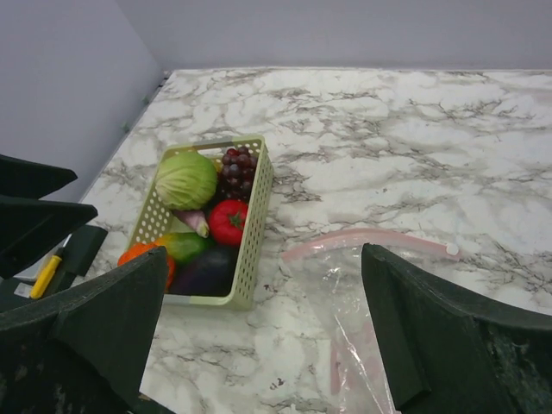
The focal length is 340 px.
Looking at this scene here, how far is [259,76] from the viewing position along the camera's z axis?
2.652ft

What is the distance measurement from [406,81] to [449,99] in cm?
9.4

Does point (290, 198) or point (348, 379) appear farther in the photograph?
point (290, 198)

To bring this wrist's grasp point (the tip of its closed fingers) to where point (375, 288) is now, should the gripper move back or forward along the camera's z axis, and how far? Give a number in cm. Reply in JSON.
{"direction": "back", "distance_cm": 1.9}

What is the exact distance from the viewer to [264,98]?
759mm

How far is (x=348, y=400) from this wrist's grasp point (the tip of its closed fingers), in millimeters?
357

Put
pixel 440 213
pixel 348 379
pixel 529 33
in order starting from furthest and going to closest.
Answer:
pixel 529 33 → pixel 440 213 → pixel 348 379

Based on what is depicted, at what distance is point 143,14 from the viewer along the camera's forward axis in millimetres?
826

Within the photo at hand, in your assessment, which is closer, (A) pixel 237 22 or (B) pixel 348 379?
(B) pixel 348 379

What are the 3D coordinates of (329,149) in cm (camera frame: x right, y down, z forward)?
(9.5, -11.1, 62.9)

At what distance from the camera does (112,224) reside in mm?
700

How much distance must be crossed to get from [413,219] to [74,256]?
623 mm

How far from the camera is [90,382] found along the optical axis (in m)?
0.088

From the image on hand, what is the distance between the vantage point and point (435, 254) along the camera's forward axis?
0.458 metres

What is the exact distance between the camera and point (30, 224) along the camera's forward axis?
278 millimetres

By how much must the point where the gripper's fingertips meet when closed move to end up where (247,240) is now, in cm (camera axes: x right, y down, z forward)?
(-4.0, 2.6, 35.3)

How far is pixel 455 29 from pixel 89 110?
2.648ft

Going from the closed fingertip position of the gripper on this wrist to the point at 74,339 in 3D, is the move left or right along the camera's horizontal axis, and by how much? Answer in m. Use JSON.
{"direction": "left", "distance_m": 0.044}

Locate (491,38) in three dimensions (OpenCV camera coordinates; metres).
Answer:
(0.366, -0.295, 0.576)

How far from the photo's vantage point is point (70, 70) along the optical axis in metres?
0.757

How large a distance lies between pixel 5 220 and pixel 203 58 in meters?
0.747

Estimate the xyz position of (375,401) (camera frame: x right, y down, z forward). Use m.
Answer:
(0.118, 0.234, 0.408)

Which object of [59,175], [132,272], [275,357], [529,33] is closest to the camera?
[132,272]

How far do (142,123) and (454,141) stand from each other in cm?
71.1

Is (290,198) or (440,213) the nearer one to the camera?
(440,213)

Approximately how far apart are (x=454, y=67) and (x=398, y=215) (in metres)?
0.344

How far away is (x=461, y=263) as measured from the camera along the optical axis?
18.00 inches
